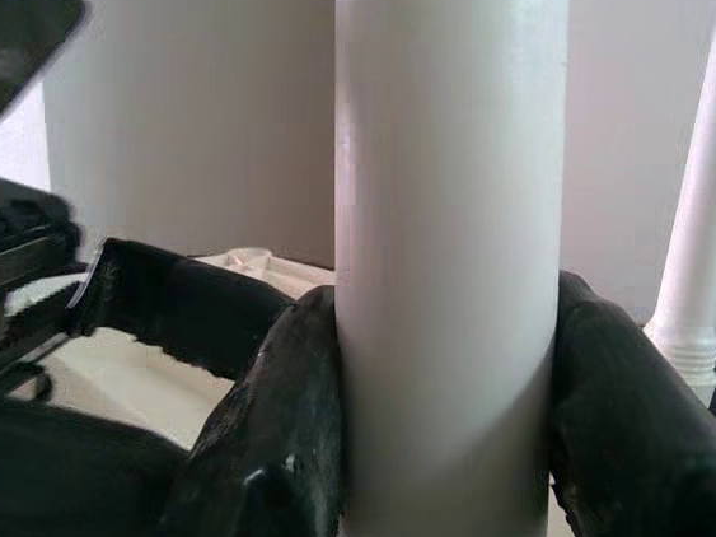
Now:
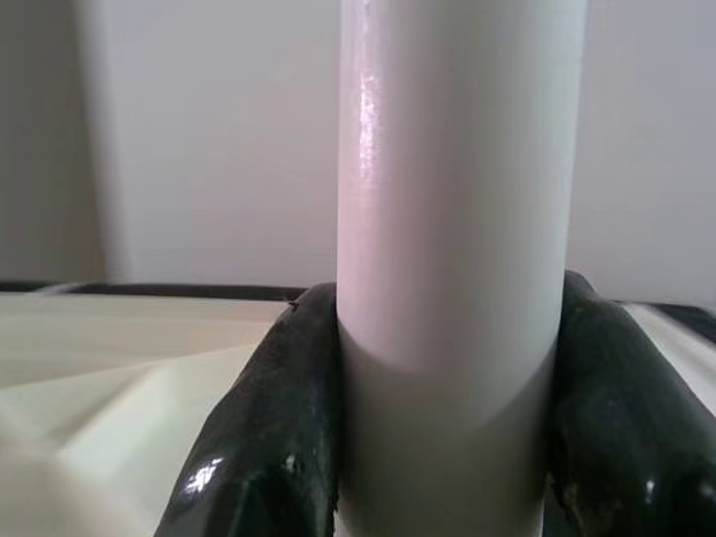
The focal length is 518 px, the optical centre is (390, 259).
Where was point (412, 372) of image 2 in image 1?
moved
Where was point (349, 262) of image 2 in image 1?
moved
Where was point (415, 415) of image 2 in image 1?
moved
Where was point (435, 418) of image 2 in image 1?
moved
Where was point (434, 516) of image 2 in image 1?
moved
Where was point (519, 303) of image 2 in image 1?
moved
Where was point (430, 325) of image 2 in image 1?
moved
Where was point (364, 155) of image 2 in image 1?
moved
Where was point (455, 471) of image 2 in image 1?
moved
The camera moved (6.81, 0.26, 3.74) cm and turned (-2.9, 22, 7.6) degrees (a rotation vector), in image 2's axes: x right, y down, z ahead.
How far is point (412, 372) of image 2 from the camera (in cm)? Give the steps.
Same point in image 1: it moved, so can't triangulate
Depth by eye ≈ 6.5 cm
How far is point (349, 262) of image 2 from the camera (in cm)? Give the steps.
Same point in image 1: it moved, so can't triangulate
Depth by eye ≈ 7.0 cm
